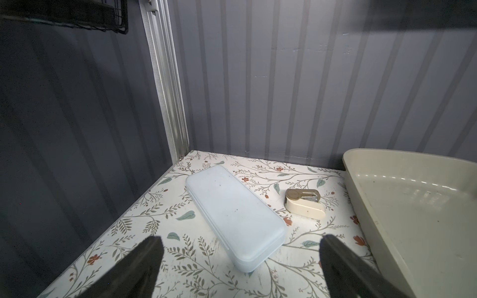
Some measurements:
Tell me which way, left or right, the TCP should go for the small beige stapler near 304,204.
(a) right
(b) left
a

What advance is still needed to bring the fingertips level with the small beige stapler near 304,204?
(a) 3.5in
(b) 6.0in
b

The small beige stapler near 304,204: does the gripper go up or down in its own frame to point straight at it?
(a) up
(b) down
b

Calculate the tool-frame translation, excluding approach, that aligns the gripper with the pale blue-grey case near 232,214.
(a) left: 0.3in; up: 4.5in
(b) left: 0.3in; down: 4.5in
b

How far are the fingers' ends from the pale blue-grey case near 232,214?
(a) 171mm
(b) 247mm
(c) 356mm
a

